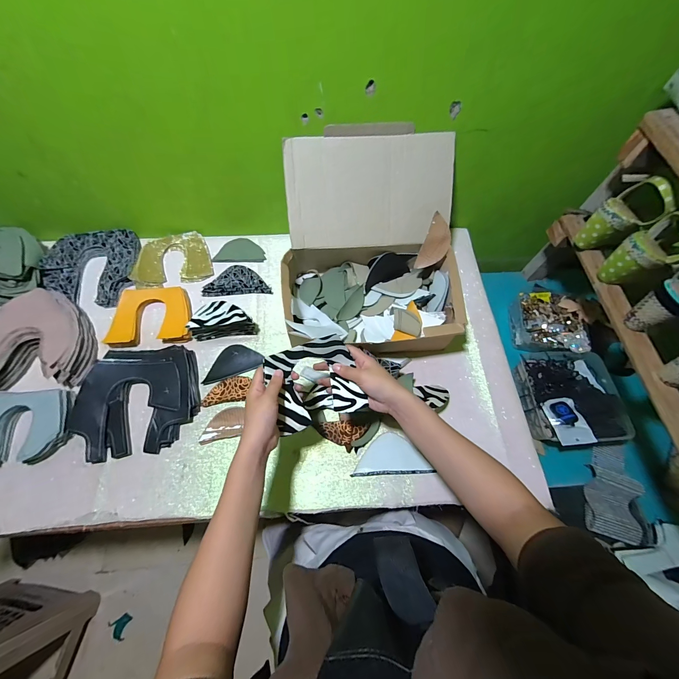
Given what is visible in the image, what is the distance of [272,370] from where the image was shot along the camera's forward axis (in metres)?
0.445

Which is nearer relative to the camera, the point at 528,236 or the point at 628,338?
the point at 628,338

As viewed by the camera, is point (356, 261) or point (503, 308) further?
point (503, 308)

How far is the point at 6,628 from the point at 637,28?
1.791 metres

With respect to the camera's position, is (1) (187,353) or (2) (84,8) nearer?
(2) (84,8)

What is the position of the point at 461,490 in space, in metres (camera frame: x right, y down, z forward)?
(0.154, 0.191, 0.378)

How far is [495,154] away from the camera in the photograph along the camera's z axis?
0.603 metres

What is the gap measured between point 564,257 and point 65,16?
3.493 feet

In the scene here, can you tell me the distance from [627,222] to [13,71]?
0.977 metres

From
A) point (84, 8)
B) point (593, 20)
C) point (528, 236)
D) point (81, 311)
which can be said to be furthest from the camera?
point (528, 236)

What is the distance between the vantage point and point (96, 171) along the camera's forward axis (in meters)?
0.568

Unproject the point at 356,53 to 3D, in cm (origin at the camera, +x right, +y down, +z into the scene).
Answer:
(2.4, -41.7, 43.6)

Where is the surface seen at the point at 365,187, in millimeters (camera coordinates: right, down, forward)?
(49, -289, 566)

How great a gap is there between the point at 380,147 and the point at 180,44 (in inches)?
12.92

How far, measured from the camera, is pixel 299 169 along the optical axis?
1.800 ft

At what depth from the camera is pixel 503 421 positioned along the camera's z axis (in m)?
0.551

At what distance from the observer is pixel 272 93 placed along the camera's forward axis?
0.472 metres

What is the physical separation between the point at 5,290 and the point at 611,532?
128.0 cm

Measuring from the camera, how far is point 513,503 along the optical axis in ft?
1.134

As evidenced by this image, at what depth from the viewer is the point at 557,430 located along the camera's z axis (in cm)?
60.5

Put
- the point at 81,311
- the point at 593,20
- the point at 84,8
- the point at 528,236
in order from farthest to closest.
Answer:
the point at 528,236
the point at 81,311
the point at 593,20
the point at 84,8

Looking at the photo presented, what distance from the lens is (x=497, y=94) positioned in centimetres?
51.0

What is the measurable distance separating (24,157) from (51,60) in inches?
8.04
